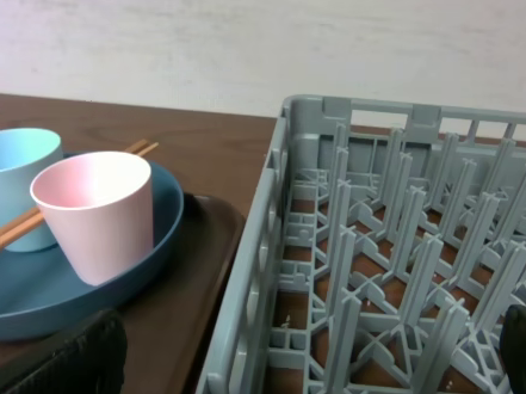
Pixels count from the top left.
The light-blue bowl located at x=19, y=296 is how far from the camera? Approximately 28.2 cm.
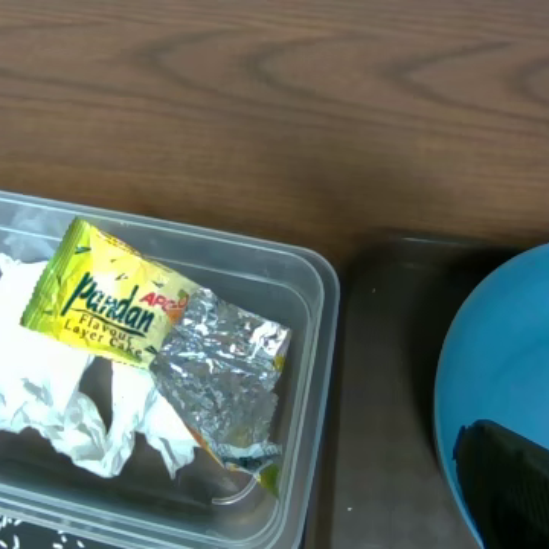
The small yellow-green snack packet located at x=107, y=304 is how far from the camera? Approximately 24.1 cm.
